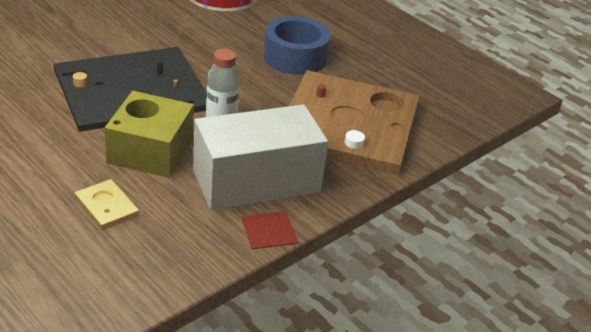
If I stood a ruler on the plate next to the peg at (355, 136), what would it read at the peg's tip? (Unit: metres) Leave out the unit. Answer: 0.012
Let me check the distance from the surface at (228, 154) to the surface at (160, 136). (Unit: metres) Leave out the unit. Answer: 0.113
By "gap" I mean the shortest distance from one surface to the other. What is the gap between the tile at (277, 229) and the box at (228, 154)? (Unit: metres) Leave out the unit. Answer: 0.021
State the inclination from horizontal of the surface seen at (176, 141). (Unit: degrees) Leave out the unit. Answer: 89
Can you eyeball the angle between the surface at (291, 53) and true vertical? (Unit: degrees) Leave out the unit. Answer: 0
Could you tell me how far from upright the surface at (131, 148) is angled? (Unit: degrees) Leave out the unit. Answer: 0
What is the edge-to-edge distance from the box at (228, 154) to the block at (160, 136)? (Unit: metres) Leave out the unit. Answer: 0.024
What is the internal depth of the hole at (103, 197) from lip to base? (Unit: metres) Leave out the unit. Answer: 0.006
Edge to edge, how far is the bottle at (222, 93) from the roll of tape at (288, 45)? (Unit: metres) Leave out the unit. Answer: 0.157
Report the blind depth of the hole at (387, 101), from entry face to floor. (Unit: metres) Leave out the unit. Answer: 0.015
